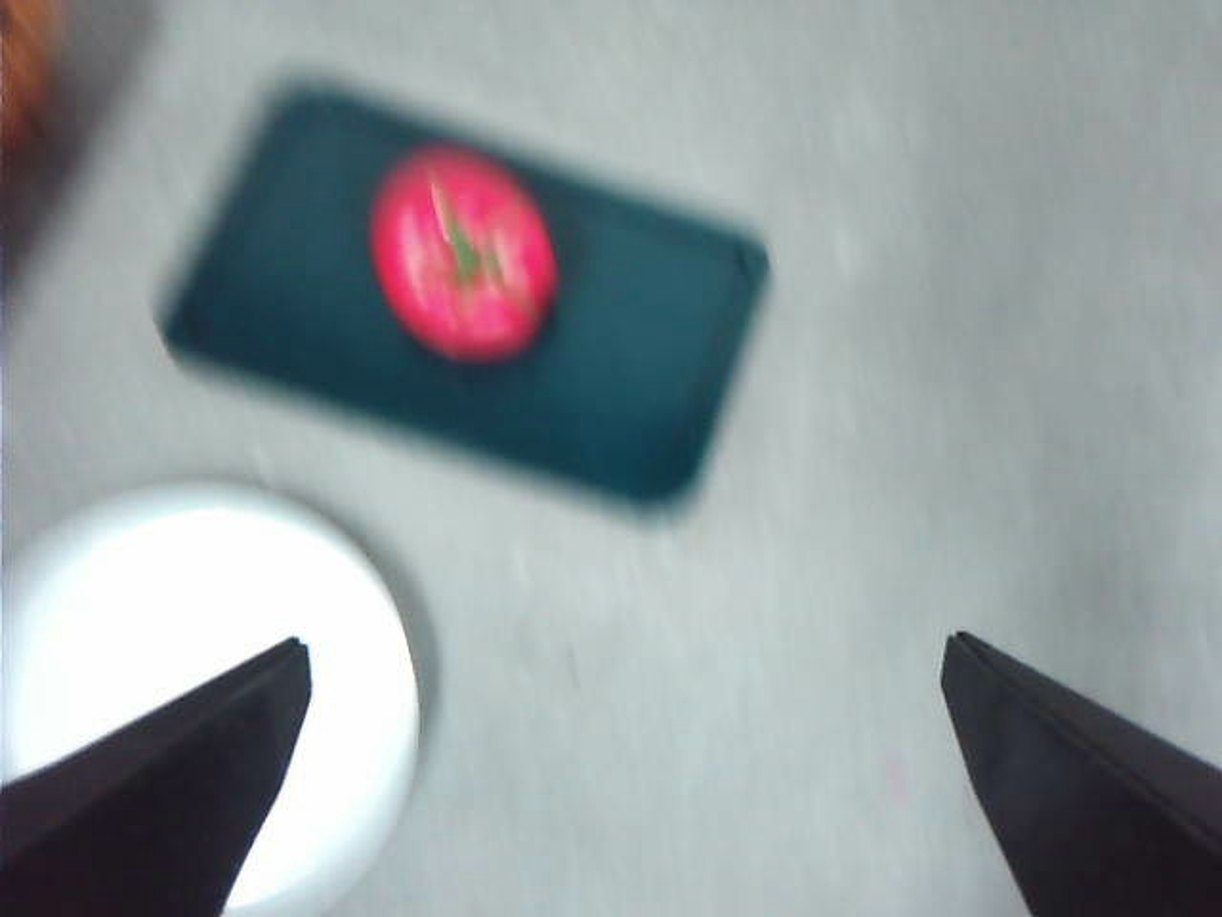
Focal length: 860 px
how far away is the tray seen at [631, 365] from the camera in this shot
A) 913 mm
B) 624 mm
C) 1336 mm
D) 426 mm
D
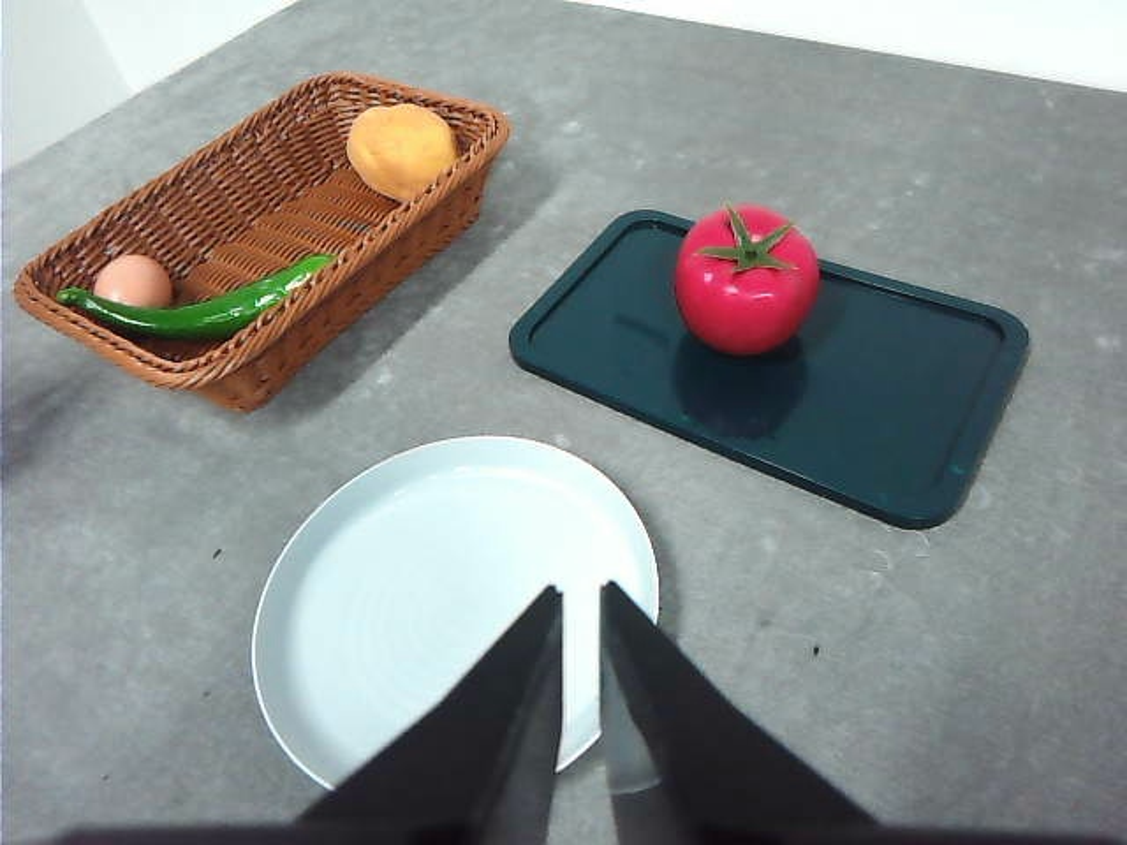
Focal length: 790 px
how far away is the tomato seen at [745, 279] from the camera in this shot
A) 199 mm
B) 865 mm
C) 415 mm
C
